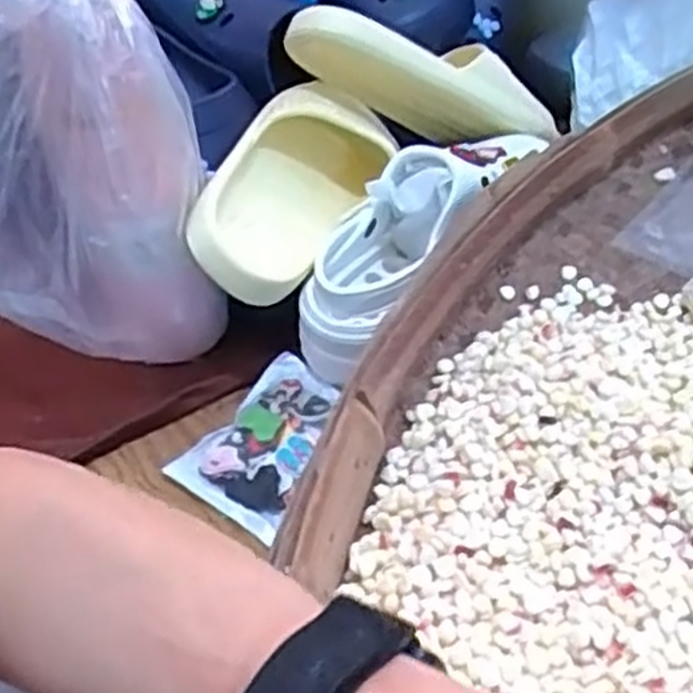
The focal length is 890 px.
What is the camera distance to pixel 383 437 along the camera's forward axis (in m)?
0.475

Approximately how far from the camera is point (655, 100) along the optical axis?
2.072 feet

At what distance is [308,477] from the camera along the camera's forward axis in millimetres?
437

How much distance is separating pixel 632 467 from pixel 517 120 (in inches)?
12.29

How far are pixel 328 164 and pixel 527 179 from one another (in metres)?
0.166

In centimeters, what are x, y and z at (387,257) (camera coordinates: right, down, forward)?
(2.9, -6.3, 63.1)

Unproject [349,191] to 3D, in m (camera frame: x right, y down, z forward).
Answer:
(0.003, -0.120, 0.688)

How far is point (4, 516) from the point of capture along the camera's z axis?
10.09 inches

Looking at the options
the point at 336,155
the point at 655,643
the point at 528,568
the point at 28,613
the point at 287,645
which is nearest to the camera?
the point at 287,645

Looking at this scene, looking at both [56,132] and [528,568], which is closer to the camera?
[528,568]

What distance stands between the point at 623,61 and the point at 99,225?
425 millimetres

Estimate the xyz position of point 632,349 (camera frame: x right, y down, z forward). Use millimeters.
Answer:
(168, 2, 514)

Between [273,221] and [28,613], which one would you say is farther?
[273,221]

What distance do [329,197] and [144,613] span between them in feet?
1.544

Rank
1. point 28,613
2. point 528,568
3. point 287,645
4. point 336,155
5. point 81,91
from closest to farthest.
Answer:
point 287,645, point 28,613, point 528,568, point 81,91, point 336,155

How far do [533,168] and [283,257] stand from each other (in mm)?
178

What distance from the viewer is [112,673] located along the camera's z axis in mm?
231

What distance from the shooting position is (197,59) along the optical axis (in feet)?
2.199

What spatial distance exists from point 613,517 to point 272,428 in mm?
214

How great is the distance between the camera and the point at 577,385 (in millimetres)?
491

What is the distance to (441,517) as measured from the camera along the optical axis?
454 mm

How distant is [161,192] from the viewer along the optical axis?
0.509 meters

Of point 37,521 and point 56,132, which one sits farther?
point 56,132
